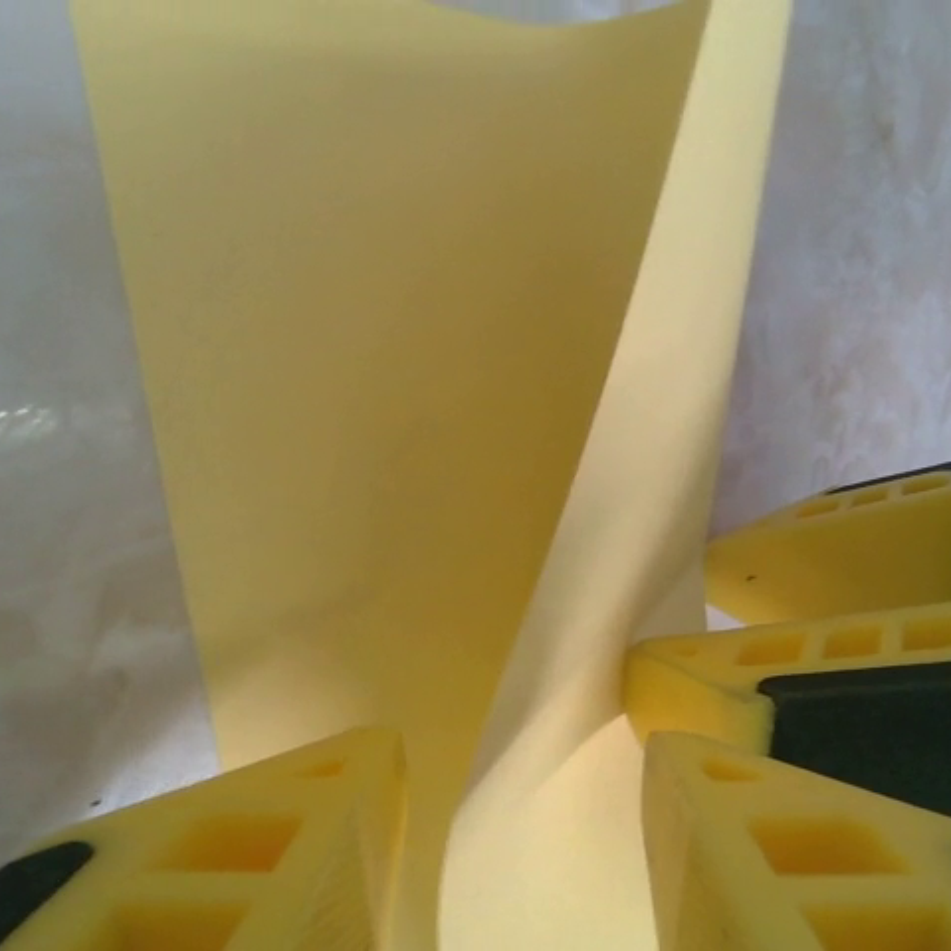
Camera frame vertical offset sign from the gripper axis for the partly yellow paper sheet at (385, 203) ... Up
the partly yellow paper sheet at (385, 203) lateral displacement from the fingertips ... Left: 21 millimeters
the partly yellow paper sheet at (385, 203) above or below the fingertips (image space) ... Above
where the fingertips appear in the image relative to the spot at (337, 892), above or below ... Above
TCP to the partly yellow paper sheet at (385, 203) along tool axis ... 53 millimeters
